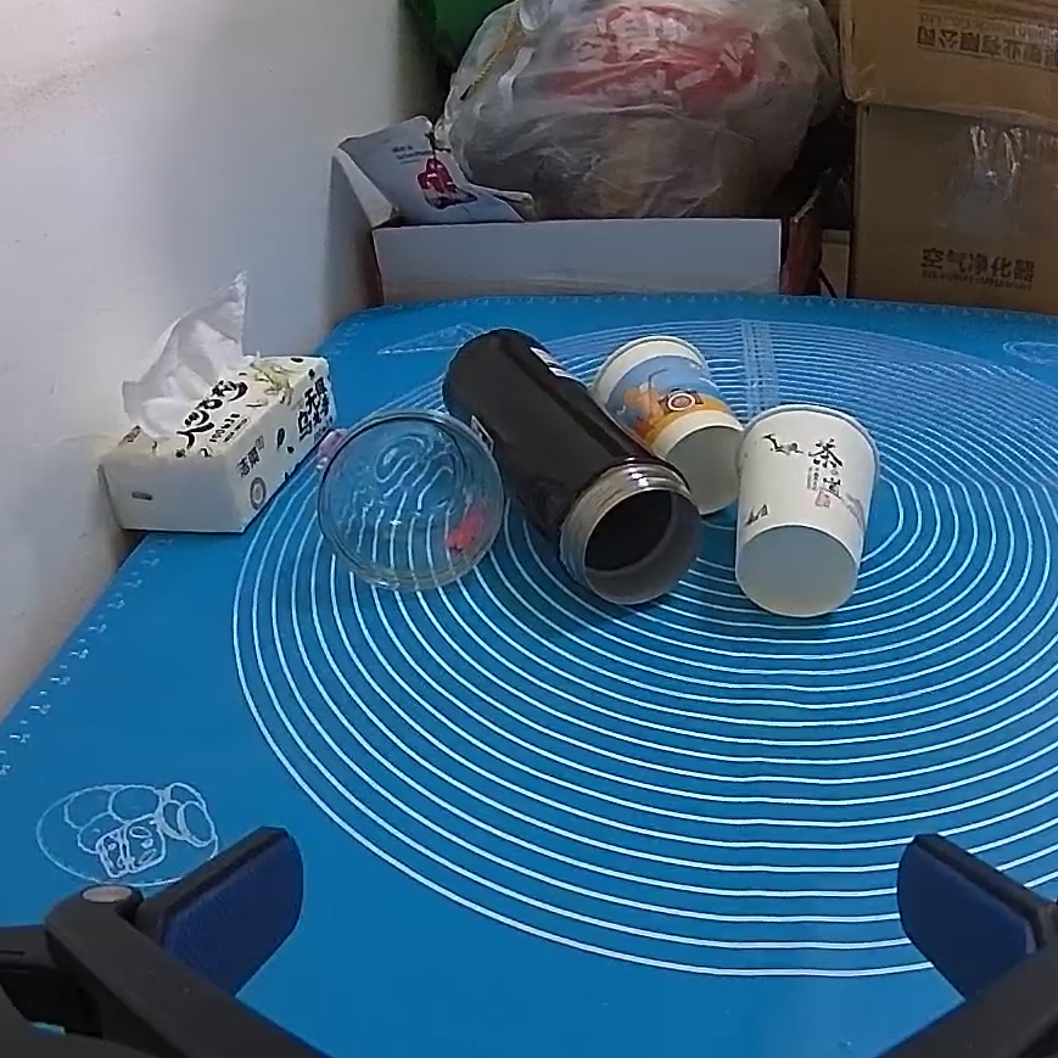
If the box drawn around the cup seen at (804, 457) is expanded until it covers the black flask seen at (615, 511) too, which vertical edge of the box stays where it was, the right or left one? right
After turning the image a quarter turn counterclockwise, would the black flask seen at (615, 511) sit below or above the cup seen at (804, 457)? below
